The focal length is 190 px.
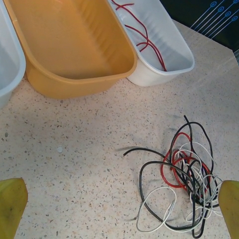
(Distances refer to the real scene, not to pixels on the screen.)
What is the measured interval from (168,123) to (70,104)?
195mm

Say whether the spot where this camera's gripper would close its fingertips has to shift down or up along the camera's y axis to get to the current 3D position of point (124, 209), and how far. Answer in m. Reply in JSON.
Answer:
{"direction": "down", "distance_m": 0.087}

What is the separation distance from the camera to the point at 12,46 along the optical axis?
0.208 metres

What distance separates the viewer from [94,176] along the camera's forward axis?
258 millimetres

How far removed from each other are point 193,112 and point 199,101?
0.050 m

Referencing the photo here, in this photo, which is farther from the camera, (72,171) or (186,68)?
(186,68)

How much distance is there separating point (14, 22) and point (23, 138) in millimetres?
131

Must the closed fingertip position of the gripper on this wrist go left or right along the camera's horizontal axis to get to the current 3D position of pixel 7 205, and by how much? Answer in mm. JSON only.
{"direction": "left", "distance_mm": 48}

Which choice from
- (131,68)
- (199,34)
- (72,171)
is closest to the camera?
(72,171)

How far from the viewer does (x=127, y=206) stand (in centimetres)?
26.3

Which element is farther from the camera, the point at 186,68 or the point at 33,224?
the point at 186,68

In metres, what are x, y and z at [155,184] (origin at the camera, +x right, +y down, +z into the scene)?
(0.056, 0.101, 0.302)

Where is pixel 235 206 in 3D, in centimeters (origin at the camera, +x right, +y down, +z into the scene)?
(4.9, 3.7, 8.1)

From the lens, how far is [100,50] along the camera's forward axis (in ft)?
1.140

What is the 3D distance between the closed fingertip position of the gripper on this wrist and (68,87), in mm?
170

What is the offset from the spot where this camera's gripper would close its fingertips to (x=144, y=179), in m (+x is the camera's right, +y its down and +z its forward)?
(0.037, 0.058, 0.202)

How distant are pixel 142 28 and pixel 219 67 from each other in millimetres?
307

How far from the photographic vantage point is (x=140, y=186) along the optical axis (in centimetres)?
27.6

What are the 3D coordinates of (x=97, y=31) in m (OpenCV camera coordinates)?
(-0.039, -0.159, 0.347)

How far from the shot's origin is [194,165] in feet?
1.170

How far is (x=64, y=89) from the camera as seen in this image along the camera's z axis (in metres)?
0.239

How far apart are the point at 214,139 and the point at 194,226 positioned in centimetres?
21.7

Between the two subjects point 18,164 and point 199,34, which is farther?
point 199,34

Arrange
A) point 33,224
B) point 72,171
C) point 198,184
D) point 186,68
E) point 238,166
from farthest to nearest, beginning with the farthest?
1. point 238,166
2. point 186,68
3. point 198,184
4. point 72,171
5. point 33,224

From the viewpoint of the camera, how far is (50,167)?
9.21 inches

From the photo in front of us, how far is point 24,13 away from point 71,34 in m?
0.078

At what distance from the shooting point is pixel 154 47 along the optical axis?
0.440 meters
